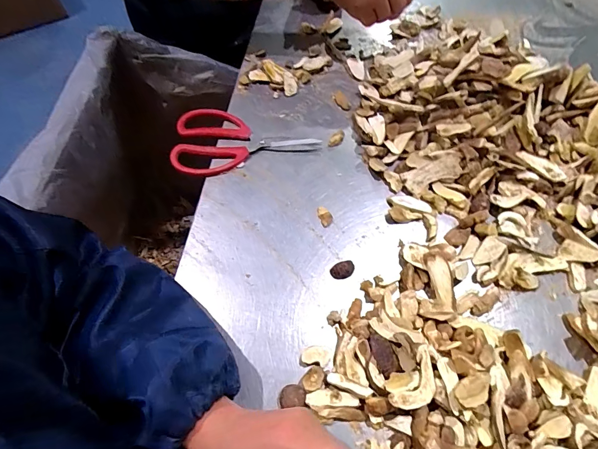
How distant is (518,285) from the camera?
1.256ft

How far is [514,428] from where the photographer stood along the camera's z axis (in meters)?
0.31

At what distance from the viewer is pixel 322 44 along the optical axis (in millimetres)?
576

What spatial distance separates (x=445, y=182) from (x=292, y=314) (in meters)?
0.24

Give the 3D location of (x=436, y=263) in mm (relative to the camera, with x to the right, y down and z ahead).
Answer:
(142, 41, 374)

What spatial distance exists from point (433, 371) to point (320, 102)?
37.7cm

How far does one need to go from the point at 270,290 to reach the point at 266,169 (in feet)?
0.52

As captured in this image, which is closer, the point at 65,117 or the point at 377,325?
the point at 377,325

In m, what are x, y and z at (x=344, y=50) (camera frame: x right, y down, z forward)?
(0.072, -0.276, 0.575)

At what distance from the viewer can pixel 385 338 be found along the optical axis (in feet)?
1.12

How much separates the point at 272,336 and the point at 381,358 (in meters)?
0.11

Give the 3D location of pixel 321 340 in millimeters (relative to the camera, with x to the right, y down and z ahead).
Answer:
(22, 115, 357)

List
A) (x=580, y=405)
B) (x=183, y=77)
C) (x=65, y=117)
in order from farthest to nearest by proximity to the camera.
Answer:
(x=183, y=77), (x=65, y=117), (x=580, y=405)

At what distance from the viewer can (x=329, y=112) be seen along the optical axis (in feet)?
1.68

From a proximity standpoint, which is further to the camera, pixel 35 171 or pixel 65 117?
pixel 65 117

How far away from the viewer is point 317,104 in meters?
0.52

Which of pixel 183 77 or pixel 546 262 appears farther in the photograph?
pixel 183 77

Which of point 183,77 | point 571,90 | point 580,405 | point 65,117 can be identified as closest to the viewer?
point 580,405

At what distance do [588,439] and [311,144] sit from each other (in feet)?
1.35

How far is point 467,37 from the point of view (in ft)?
1.77

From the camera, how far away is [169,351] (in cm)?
28.4

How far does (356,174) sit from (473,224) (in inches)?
5.90

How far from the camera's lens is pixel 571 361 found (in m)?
0.36
